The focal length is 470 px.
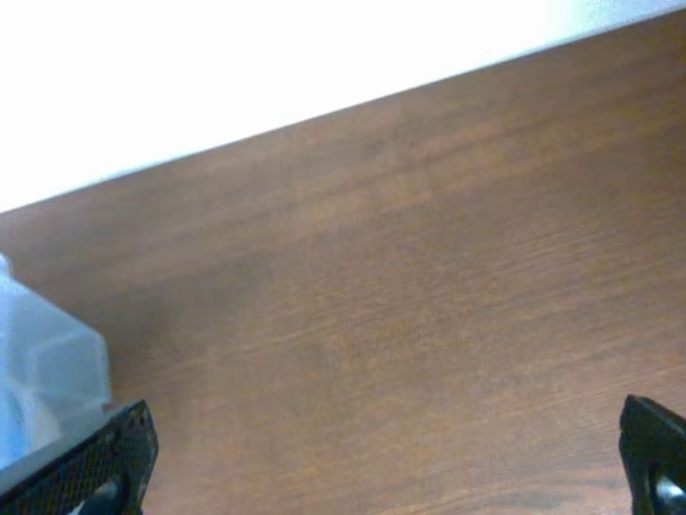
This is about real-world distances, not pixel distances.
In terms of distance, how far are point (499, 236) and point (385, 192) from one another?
11.9cm

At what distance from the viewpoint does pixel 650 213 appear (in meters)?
0.395

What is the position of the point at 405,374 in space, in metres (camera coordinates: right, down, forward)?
(0.052, 0.095, 0.378)

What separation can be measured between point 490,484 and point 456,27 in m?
0.413

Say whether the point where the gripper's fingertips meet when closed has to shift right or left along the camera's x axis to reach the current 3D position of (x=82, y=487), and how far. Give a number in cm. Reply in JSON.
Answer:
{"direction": "left", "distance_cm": 4.9}

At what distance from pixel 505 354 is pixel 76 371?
0.345 m

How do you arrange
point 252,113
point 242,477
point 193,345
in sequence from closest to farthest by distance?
point 242,477 < point 193,345 < point 252,113

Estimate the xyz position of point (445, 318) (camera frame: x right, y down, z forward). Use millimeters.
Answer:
(88, 52, 391)

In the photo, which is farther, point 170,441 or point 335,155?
point 335,155

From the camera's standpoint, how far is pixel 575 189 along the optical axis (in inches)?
16.52

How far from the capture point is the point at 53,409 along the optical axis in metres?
0.342

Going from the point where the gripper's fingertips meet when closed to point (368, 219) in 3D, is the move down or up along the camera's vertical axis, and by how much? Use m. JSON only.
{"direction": "up", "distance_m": 0.071}

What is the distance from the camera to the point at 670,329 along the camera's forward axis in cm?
35.0

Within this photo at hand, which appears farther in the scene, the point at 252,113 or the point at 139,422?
the point at 252,113

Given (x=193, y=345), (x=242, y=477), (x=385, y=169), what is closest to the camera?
(x=242, y=477)

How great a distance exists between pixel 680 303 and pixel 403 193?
257mm

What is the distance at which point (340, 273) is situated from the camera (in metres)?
0.429

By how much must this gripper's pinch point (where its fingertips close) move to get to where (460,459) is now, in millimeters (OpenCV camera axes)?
(82, 117, 247)

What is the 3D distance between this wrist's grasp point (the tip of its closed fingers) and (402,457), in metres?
0.285

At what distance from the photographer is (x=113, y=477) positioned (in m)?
0.086

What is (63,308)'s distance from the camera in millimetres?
471

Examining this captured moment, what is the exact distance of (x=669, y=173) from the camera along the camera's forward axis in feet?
1.338

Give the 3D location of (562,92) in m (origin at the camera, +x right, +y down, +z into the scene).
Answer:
(0.232, -0.175, 0.471)

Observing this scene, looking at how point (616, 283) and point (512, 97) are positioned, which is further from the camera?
point (512, 97)

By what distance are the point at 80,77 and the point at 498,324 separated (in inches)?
16.82

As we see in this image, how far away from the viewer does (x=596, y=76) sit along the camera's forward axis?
0.471 metres

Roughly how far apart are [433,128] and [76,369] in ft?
1.295
